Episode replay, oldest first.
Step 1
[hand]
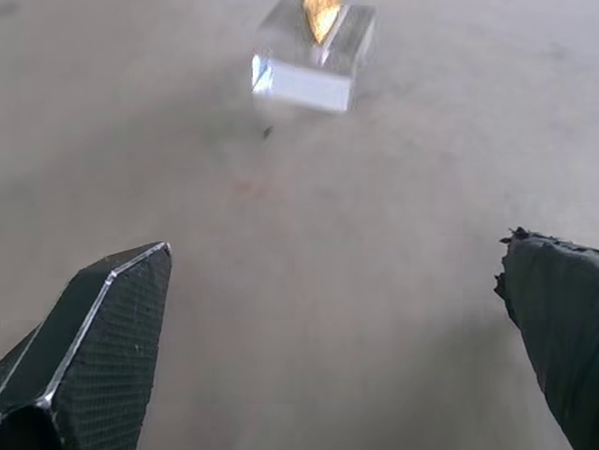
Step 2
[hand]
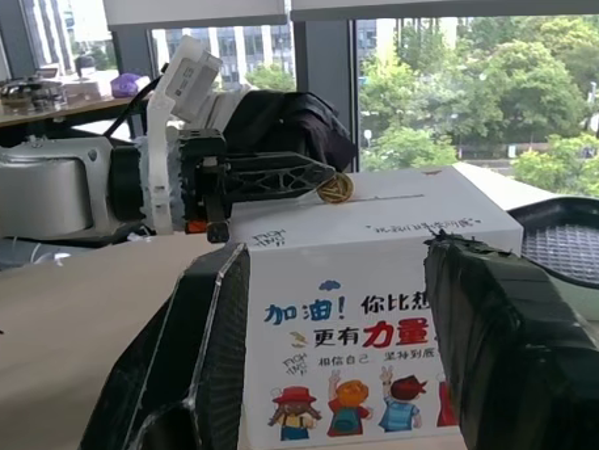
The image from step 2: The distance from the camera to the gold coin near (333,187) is 334 millimetres.
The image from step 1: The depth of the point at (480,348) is 100 millimetres.
